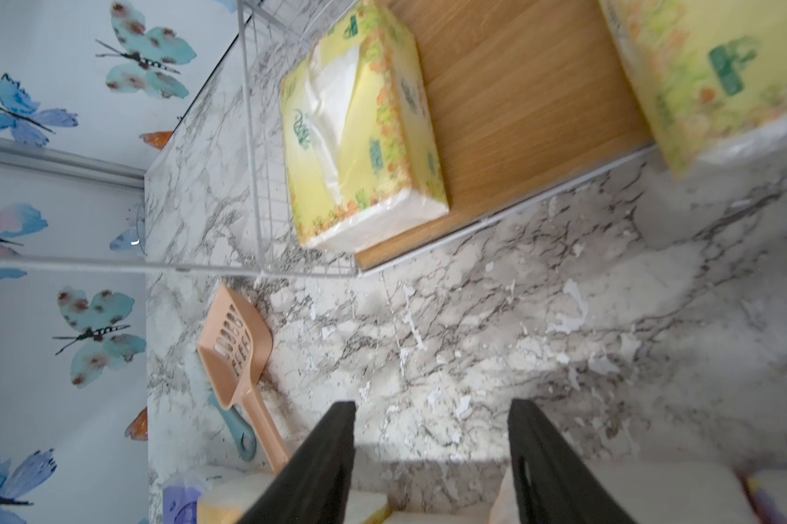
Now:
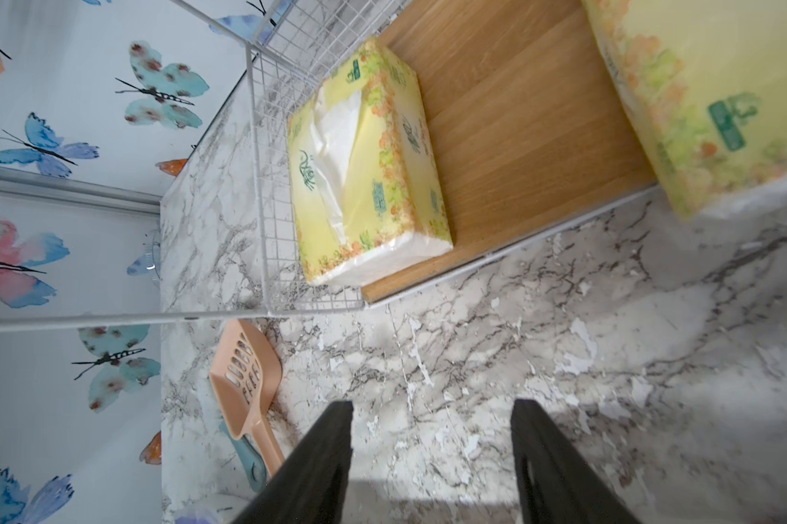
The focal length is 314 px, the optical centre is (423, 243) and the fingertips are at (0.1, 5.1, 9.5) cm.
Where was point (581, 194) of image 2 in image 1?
[578, 155]
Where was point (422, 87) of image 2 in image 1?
[420, 51]
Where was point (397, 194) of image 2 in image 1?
[395, 151]
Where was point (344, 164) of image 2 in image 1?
[340, 123]
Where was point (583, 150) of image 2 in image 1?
[581, 111]
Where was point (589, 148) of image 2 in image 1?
[587, 108]
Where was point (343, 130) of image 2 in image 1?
[339, 87]
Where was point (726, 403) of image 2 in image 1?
[711, 355]
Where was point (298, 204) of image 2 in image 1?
[291, 165]
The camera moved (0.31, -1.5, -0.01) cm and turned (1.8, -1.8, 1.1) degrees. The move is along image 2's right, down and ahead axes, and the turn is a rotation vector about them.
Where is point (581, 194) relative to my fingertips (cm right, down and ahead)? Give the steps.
In image 1: (578, 155)
Lens distortion: small, but non-square pixels can throw off triangulation
Estimated depth ≈ 15.6 cm
Right of the camera = (x - centre x) · depth / focal length = (581 - 423) · 15.6 / 314 = 7.8 cm
Down from the camera = (y - centre y) · depth / focal length = (194 - 243) · 15.6 / 314 = -2.4 cm
From the fingertips = (right, down, depth) - fingertips = (7.8, -2.4, 15.6) - (0.1, 5.1, 9.5) = (7.7, -7.5, 6.1) cm
Is that point where the fingertips would close? no
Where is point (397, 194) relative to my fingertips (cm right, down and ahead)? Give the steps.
In image 1: (395, 151)
Lens distortion: small, but non-square pixels can throw off triangulation
Estimated depth ≈ 16.4 cm
Right of the camera ≈ -1.3 cm
Down from the camera ≈ -2.4 cm
From the fingertips = (right, down, depth) - fingertips = (-1.3, -2.4, 16.4) - (0.1, 5.1, 9.5) = (-1.4, -7.5, 6.9) cm
Is that point where the fingertips would close? no
